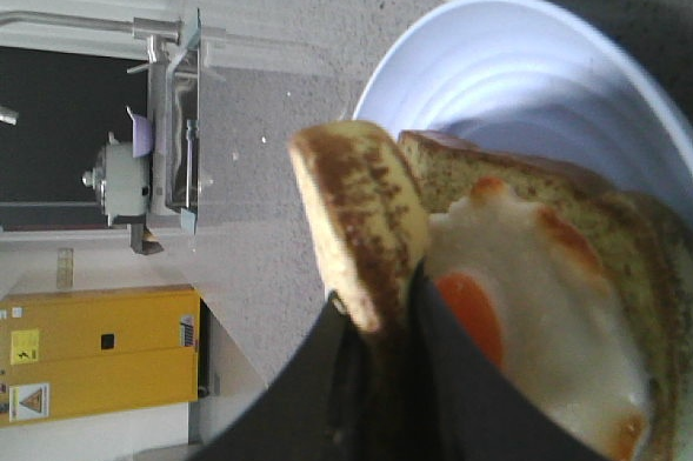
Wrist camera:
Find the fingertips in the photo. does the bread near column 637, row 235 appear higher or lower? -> higher
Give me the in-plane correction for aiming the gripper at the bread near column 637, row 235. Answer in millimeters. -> 56 right and 11 up
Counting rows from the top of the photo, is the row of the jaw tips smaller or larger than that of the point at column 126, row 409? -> smaller
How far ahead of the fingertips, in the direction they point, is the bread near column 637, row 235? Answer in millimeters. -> 21
